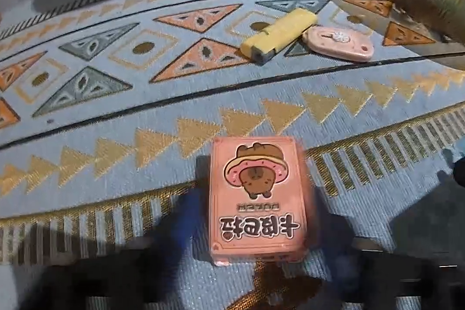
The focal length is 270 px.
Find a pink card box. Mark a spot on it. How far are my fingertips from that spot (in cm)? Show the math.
Where the fingertips would meet: at (250, 192), depth ≈ 13.1 cm
Pink card box: at (257, 200), depth ≈ 10.7 cm
Forward = object depth - fingertip depth = 10.7 - 13.1 = -2.4 cm
Right of the fingertips ≈ 0.3 cm
Down from the fingertips ≈ -0.3 cm
Total distance = √(forward² + right² + down²) = √((-2.4)² + 0.3² + (-0.3)²) = 2.4 cm
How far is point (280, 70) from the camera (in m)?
0.184
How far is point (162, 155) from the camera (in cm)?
14.0
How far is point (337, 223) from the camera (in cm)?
12.1
